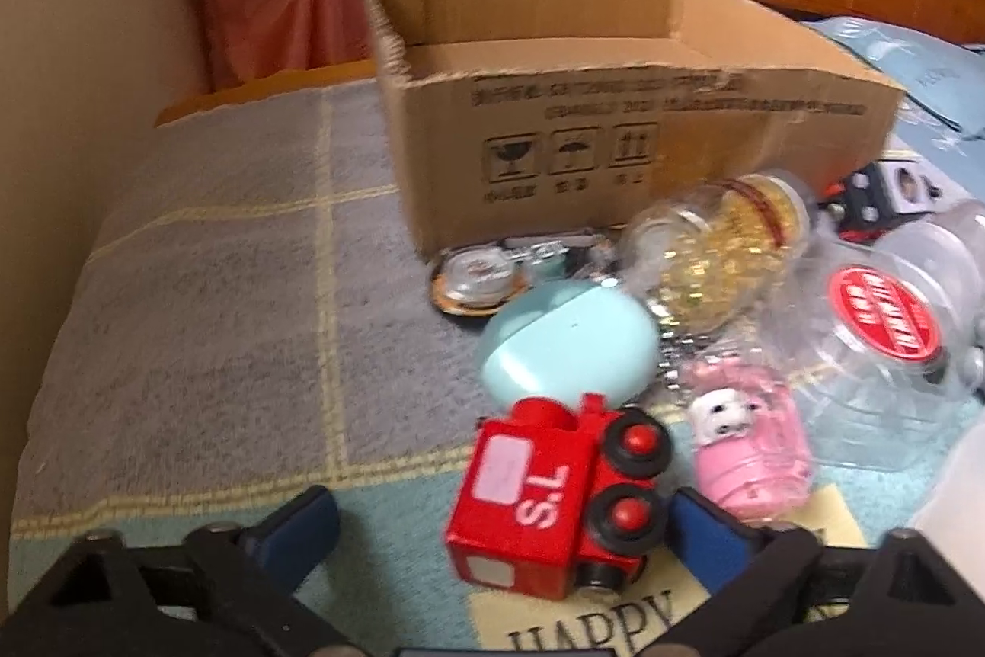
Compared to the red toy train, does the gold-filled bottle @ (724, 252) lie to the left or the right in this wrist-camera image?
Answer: right
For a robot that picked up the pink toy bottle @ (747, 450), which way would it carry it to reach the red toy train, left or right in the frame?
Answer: left
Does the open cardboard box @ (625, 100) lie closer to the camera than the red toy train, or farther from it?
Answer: farther
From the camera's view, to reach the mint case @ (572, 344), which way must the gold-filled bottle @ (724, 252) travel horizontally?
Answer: left
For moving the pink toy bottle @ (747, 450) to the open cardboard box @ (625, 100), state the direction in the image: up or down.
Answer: up
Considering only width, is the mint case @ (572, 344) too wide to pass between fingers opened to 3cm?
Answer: yes
